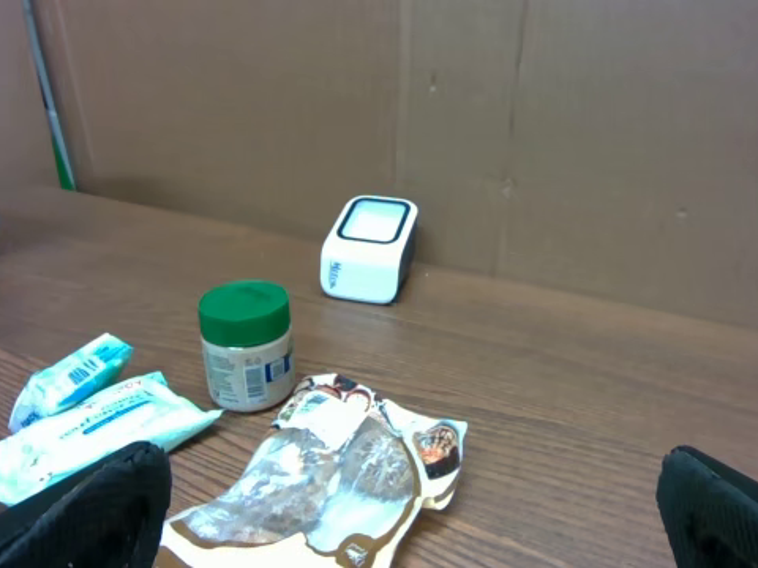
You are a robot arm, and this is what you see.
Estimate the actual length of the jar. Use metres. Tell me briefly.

0.099 m end to end.

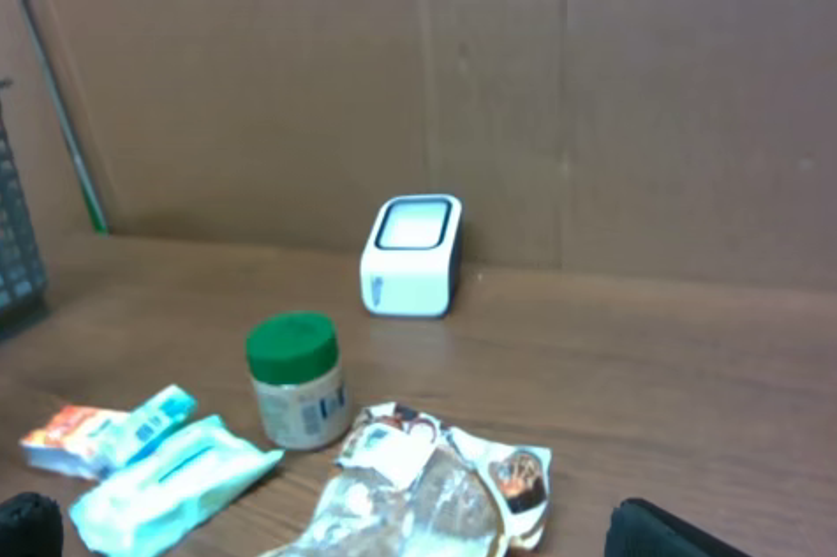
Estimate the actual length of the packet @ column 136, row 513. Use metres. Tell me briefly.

0.115 m end to end.

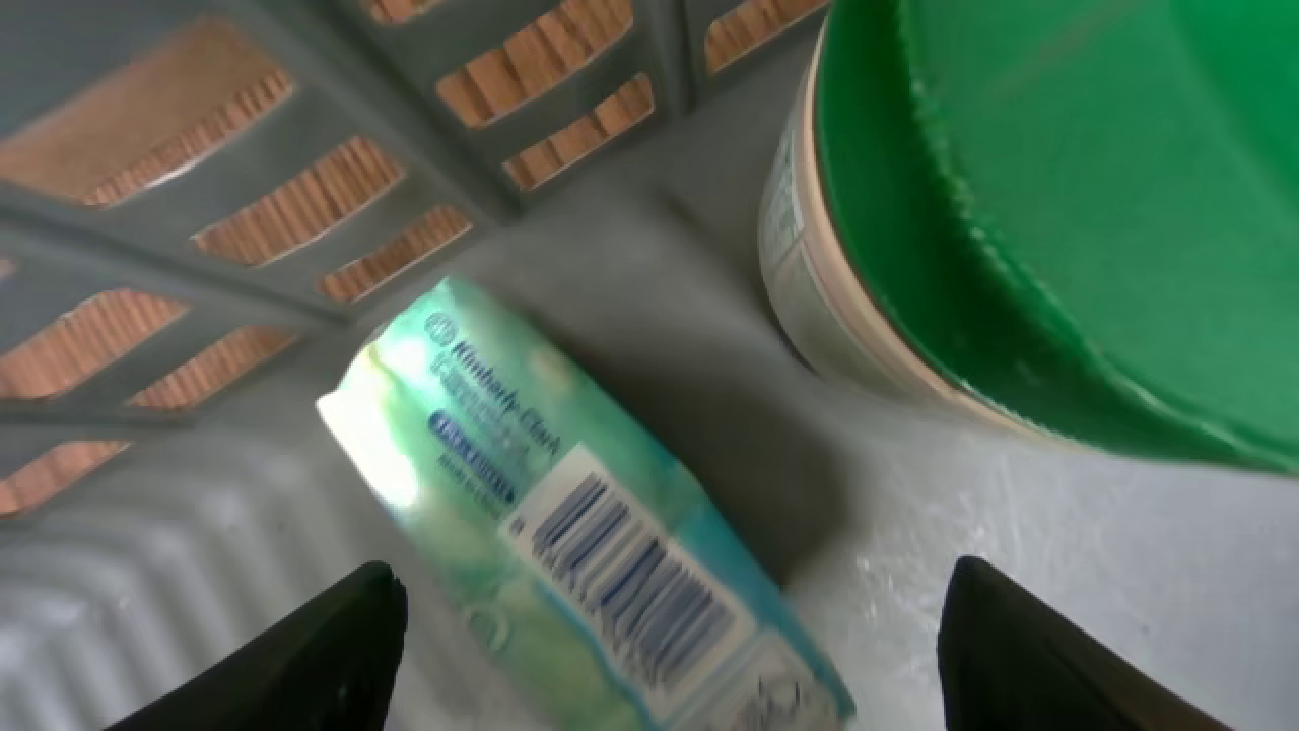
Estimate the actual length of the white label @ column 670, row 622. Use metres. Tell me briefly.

0.032 m end to end.

